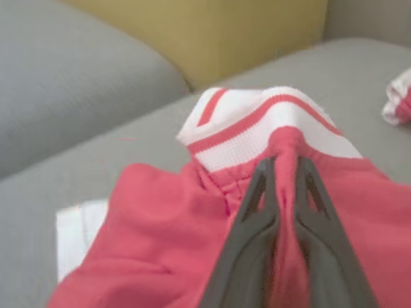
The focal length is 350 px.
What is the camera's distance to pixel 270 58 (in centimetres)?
58.3

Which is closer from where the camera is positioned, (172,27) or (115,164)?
(115,164)

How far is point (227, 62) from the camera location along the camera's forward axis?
0.551m

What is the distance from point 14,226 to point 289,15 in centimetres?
46.9

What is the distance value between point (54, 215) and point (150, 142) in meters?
0.098

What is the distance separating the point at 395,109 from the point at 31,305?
0.333m

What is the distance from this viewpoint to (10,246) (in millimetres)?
270

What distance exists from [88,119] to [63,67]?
10.1 centimetres

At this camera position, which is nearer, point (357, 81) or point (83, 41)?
point (357, 81)

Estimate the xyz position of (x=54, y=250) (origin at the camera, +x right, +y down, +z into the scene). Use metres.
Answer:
(-0.097, 0.062, 0.262)

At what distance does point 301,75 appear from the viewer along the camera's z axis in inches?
17.56

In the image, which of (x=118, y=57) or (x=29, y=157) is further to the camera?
(x=118, y=57)

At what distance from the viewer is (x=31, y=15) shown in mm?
709

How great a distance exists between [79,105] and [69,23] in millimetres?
284

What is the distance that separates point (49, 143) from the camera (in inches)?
18.48

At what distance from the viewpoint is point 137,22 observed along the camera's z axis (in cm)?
67.1

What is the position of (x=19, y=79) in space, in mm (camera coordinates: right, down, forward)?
(-243, -101, 507)

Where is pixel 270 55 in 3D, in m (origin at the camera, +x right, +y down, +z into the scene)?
(0.109, -0.170, 0.580)

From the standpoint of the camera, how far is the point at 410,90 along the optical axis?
310 millimetres

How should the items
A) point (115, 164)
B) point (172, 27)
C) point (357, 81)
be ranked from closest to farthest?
point (115, 164) < point (357, 81) < point (172, 27)

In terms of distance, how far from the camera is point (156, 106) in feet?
1.816

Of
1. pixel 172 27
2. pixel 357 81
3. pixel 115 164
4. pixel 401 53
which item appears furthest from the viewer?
pixel 172 27

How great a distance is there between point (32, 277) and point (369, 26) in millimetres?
634
